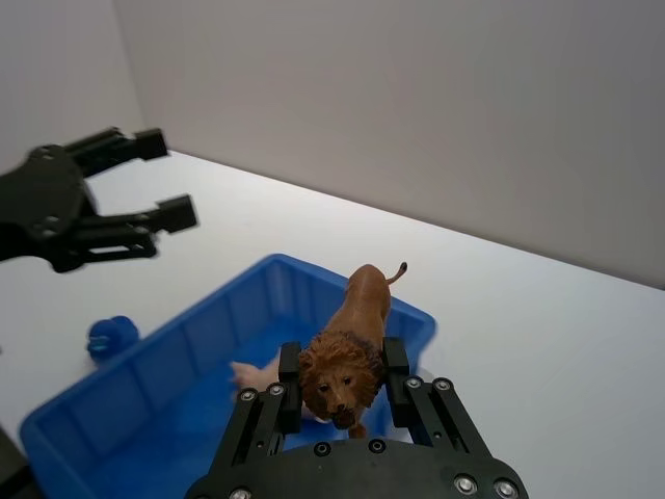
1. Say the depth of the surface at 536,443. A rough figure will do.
31 cm
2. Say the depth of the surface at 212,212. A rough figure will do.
63 cm
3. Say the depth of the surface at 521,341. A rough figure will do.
39 cm
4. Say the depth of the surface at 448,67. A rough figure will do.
47 cm
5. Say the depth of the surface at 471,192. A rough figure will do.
53 cm
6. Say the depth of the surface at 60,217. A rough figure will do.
21 cm
